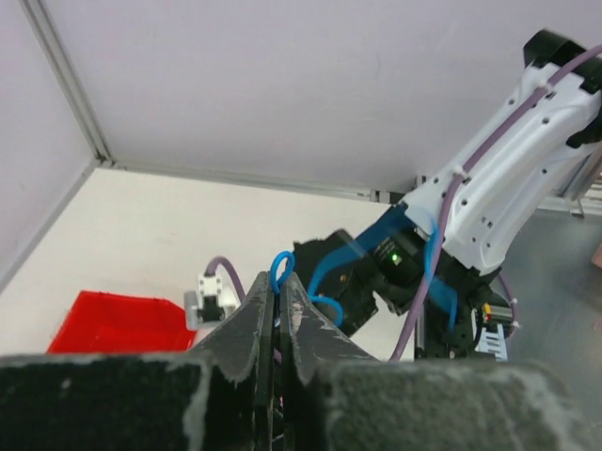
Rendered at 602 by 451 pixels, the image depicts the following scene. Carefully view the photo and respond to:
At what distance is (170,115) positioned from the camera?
2.766 ft

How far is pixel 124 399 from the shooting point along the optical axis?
0.101ft

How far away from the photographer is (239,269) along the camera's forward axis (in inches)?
28.12

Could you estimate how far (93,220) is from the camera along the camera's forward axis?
2.601ft

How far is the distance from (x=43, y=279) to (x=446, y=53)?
0.791 meters

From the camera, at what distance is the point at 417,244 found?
1.237 ft

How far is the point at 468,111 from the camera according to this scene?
0.738m

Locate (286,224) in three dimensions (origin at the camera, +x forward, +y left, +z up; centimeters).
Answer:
(78.2, 2.9, 0.3)

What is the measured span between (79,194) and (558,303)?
92.5cm

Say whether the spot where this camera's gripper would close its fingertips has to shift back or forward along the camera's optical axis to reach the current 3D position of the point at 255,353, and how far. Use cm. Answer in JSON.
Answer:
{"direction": "back", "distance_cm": 7.3}

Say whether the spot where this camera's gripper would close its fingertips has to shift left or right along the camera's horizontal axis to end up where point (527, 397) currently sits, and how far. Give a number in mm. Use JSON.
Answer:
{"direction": "right", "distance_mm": 26}

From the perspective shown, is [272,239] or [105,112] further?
[105,112]

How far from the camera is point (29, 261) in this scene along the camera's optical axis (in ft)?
2.383

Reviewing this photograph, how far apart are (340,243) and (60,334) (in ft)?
1.464

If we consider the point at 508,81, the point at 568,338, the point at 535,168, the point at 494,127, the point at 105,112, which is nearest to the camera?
the point at 494,127

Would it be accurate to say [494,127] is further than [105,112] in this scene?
No

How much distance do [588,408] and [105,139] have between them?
101.9 cm

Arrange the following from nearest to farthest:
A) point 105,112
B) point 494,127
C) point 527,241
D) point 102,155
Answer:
point 494,127
point 527,241
point 105,112
point 102,155

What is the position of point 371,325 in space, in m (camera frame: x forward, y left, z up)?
(0.647, -0.110, -0.158)

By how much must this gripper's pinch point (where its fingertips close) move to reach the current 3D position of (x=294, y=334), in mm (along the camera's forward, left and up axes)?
(-62, -7, -4)

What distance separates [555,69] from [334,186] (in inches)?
21.50

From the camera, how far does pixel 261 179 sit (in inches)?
35.46

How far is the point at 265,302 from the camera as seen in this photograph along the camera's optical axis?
0.358 ft

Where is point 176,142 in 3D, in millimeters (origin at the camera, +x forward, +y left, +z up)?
(896, 279, 186)

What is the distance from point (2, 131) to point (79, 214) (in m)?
0.202

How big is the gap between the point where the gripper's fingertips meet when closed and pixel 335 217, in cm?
65.1
